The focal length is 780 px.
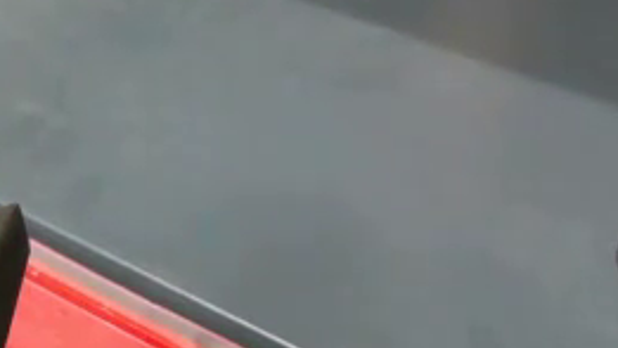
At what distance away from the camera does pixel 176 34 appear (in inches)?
10.67

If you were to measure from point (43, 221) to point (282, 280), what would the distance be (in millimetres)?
67

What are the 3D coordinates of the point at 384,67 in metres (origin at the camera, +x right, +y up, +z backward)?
(0.025, 0.035, -0.263)

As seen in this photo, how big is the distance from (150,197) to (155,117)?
3.5 cm

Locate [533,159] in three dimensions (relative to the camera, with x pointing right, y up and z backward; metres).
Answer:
(0.066, 0.004, -0.231)

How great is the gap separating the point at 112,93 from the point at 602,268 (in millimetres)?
153

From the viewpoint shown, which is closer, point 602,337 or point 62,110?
point 602,337

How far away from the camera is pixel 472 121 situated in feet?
0.799

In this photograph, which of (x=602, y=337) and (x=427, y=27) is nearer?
(x=602, y=337)

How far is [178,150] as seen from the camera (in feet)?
0.743

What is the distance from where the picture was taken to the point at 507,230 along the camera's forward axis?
209 millimetres

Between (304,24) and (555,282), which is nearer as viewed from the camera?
(555,282)

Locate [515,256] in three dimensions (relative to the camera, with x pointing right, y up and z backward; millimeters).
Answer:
(53, -22, -202)

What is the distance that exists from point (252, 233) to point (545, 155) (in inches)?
3.62

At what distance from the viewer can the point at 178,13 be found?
0.281m

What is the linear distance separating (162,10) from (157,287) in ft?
0.418

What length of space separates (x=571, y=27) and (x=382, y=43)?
2.80 inches

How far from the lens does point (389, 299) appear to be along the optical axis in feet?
0.621

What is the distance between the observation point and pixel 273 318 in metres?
0.183

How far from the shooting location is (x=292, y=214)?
0.210 m

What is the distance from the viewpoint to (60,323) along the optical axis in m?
0.194
